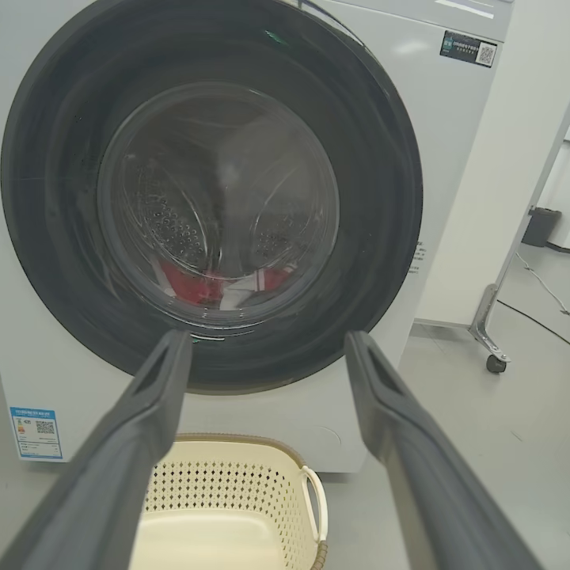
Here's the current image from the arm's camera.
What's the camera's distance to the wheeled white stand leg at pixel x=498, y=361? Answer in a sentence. The z-distance from the camera to the wheeled white stand leg at pixel x=498, y=361 is 45.5 in.
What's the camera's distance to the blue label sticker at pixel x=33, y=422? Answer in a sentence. The z-distance from the camera to the blue label sticker at pixel x=33, y=422 is 23.0 in.
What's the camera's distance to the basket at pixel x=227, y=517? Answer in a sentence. The z-distance from the camera to the basket at pixel x=227, y=517 is 23.8 in.
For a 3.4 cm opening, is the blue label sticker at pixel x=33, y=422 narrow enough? No
